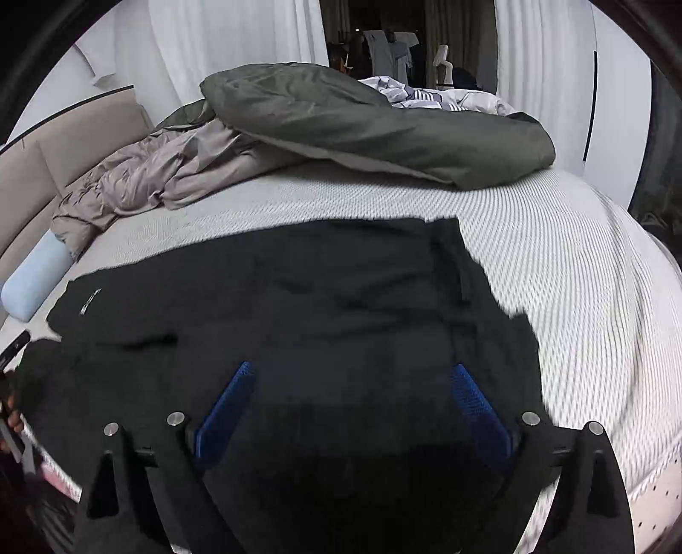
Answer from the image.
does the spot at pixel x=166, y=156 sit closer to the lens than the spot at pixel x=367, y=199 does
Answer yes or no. No
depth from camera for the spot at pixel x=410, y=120 39.7 cm
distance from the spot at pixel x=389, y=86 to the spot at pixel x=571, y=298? 116.4 cm
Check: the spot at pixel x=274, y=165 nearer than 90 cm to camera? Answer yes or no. Yes
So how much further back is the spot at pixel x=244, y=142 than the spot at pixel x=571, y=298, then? 34.4 cm
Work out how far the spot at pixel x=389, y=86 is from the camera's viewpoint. 91.3 cm
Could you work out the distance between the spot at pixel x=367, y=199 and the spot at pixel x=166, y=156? 71.0 cm
